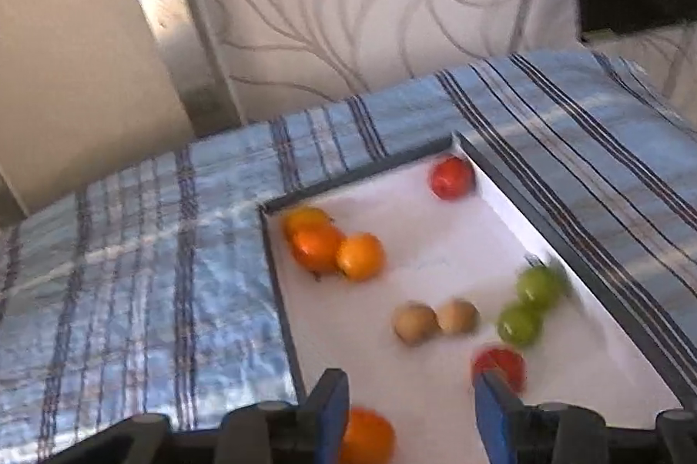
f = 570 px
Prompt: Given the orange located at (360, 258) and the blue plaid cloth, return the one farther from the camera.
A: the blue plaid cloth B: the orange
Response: A: the blue plaid cloth

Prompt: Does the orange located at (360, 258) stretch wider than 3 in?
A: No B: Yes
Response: A: No

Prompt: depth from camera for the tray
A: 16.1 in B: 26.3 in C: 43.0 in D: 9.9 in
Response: A: 16.1 in

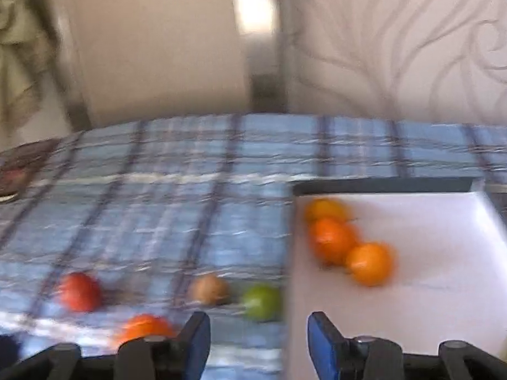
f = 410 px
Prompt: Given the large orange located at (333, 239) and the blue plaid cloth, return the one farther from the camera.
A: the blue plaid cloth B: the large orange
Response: A: the blue plaid cloth

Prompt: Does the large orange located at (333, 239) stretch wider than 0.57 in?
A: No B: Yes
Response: B: Yes

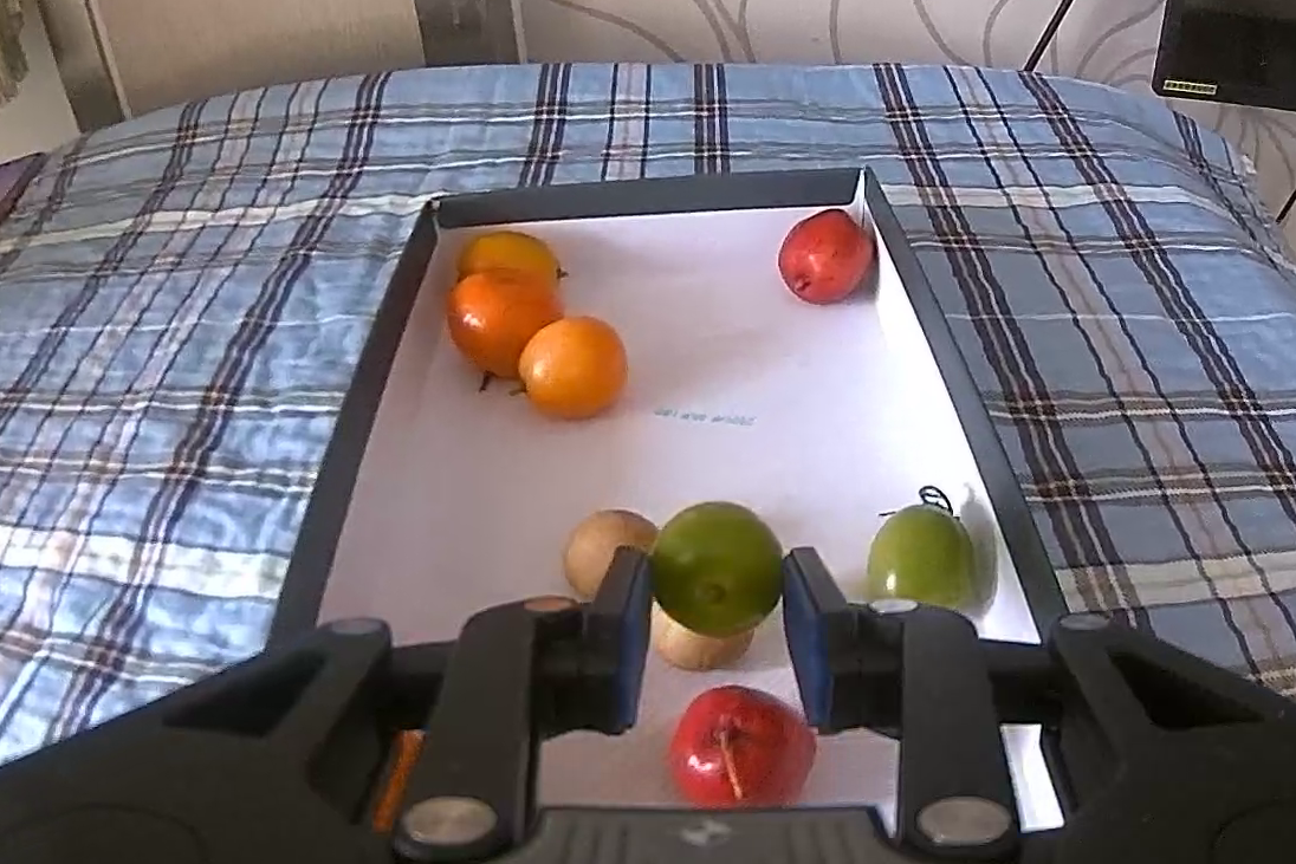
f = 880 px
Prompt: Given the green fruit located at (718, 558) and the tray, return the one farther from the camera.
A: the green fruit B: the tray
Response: B: the tray

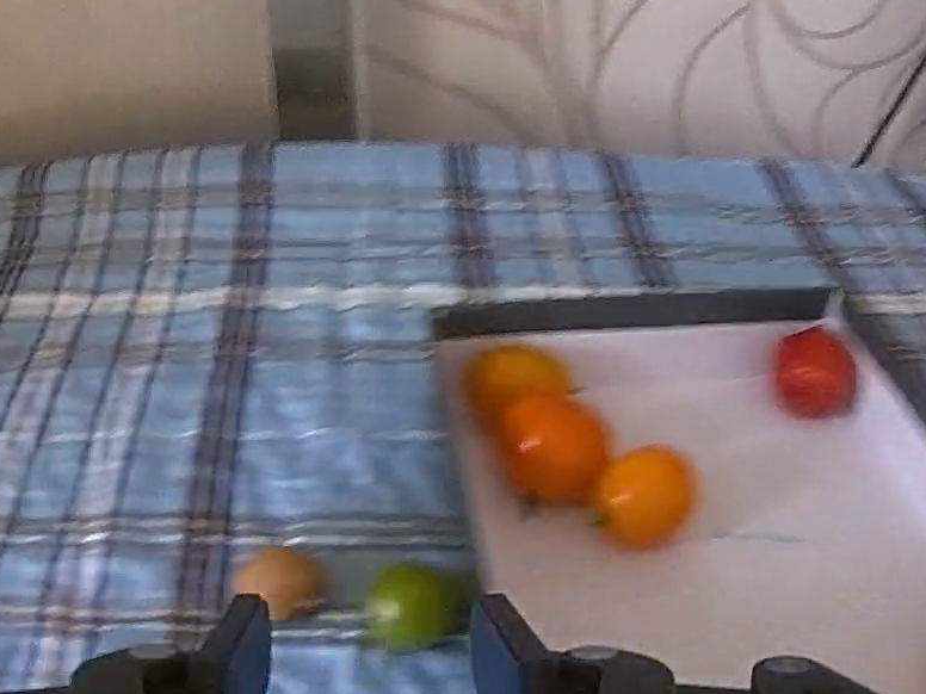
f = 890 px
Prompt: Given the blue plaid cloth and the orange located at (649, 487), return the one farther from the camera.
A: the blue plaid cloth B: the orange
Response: A: the blue plaid cloth

